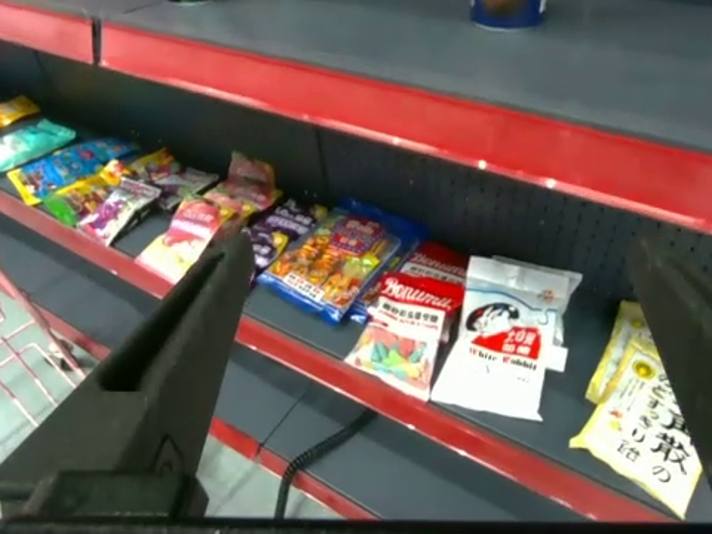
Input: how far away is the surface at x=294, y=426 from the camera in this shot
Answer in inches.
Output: 41.4in.
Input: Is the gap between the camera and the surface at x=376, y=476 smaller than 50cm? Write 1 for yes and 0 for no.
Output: 0
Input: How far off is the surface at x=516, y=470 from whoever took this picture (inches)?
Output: 22.4in.
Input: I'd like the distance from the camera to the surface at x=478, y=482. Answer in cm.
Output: 91.8cm.
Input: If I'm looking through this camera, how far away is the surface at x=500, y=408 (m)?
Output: 0.587m.
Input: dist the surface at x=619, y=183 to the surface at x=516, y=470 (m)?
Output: 0.423m.
